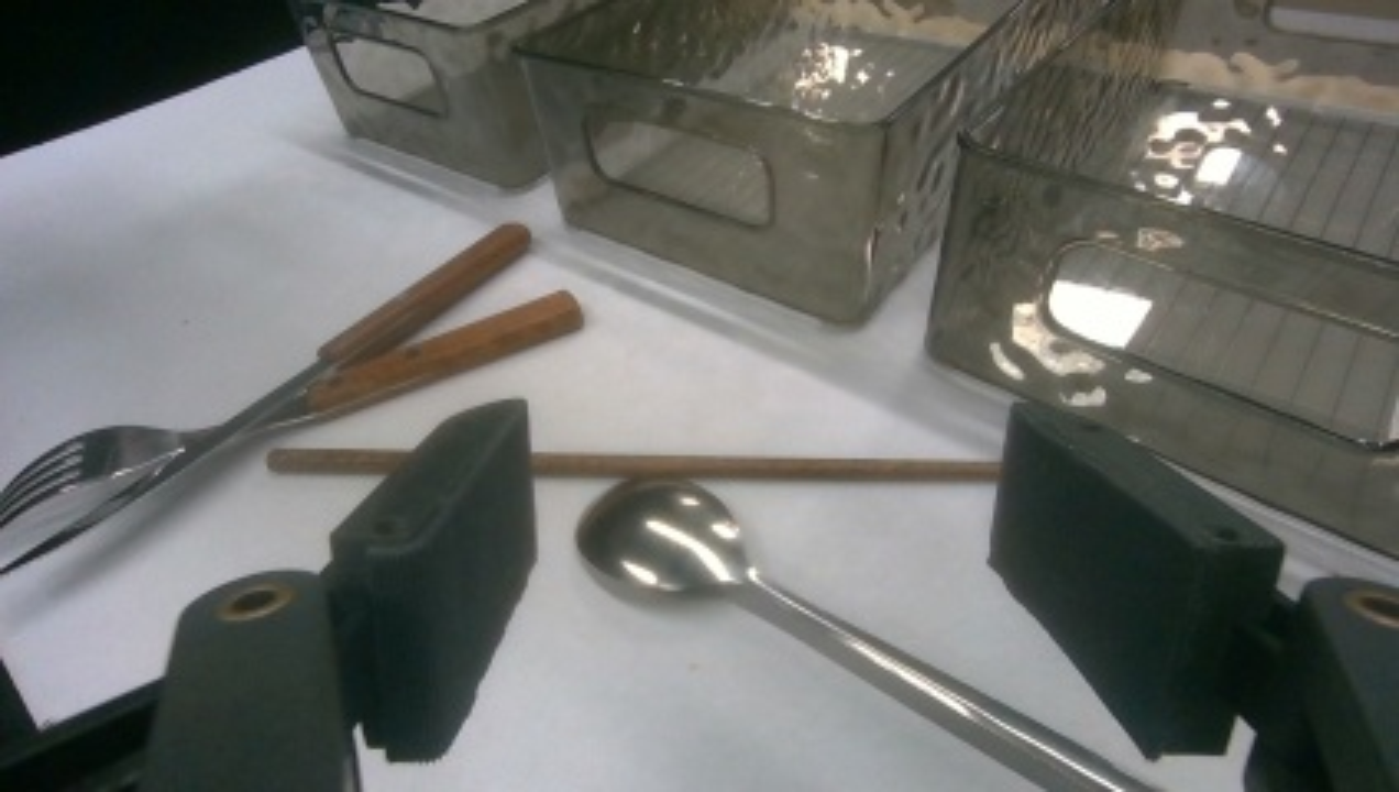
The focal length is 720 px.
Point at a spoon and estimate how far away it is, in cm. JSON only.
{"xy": [658, 529], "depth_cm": 20.5}
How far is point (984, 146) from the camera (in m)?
0.184
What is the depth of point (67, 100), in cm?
54.5
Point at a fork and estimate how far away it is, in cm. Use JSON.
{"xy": [120, 460], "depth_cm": 22.4}
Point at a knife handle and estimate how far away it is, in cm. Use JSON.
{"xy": [387, 328], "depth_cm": 26.6}
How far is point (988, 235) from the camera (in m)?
0.197
